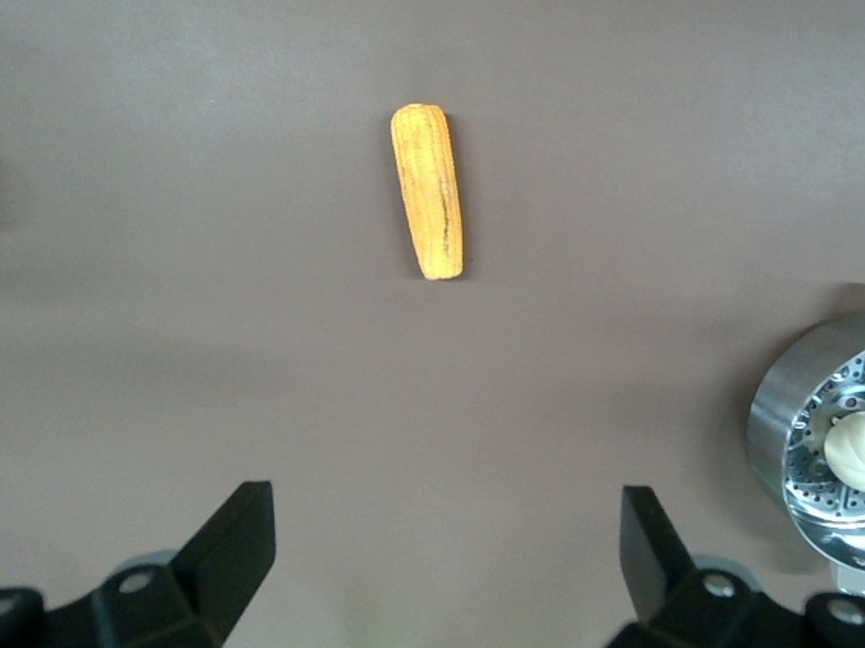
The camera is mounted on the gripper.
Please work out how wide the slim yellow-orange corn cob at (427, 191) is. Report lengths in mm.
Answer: 51 millimeters
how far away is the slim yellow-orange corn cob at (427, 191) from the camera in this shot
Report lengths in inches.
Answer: 20.1 inches
